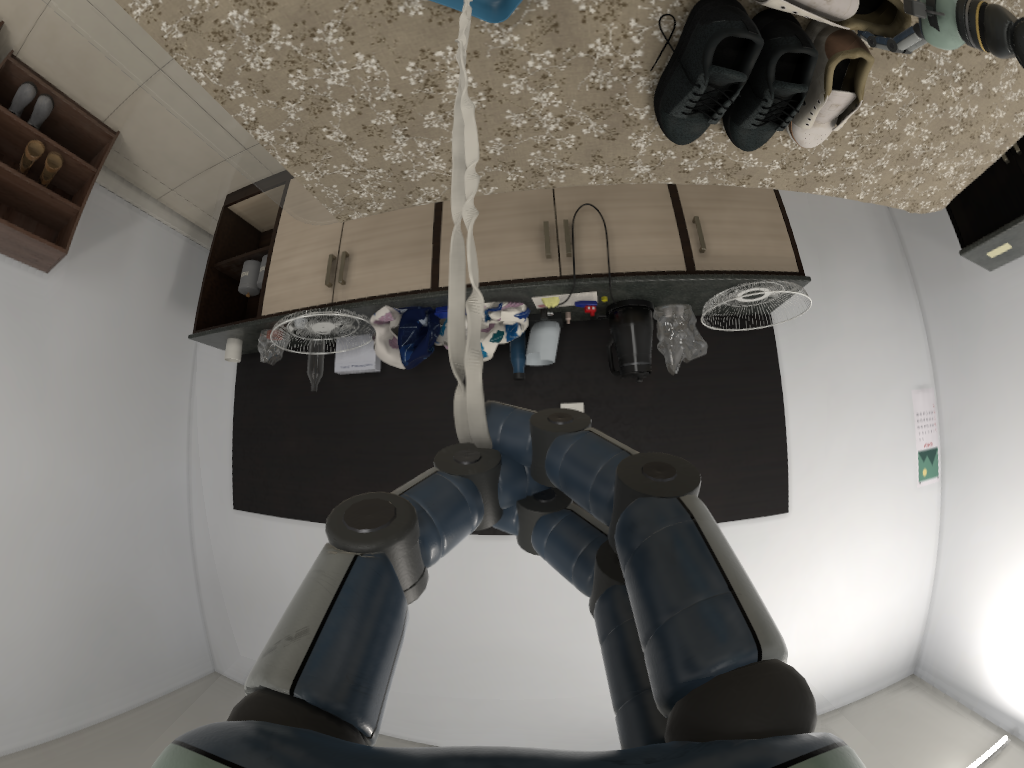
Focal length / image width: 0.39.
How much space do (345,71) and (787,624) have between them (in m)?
2.136

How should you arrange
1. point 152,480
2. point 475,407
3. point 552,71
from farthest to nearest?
1. point 152,480
2. point 552,71
3. point 475,407

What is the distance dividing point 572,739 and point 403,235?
213.6 cm

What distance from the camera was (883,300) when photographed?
130.3cm

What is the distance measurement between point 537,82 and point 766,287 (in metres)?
1.041

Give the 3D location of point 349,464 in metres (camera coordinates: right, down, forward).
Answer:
(-0.675, 0.334, 1.554)

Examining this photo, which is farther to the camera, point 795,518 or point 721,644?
point 795,518

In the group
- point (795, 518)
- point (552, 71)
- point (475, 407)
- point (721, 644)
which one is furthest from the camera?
point (795, 518)

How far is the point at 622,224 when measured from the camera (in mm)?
1198

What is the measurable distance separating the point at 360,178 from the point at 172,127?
1367 mm

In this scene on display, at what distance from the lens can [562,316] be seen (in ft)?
4.777

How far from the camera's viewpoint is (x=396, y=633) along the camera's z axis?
0.059 meters

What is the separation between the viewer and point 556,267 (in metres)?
1.207

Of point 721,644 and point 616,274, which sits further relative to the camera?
point 616,274

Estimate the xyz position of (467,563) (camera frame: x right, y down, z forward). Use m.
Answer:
(-0.171, 0.688, 1.429)

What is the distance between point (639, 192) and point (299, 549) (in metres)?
2.008

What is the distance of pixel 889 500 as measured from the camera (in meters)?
1.165

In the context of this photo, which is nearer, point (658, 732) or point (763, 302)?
point (658, 732)

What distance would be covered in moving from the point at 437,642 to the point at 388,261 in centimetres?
149.0

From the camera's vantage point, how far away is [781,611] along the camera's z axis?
1189 millimetres

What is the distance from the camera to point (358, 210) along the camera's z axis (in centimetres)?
80.8

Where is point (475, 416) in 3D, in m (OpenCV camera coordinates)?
(-0.010, 0.009, 0.108)

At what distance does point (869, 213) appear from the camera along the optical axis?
137.0 centimetres
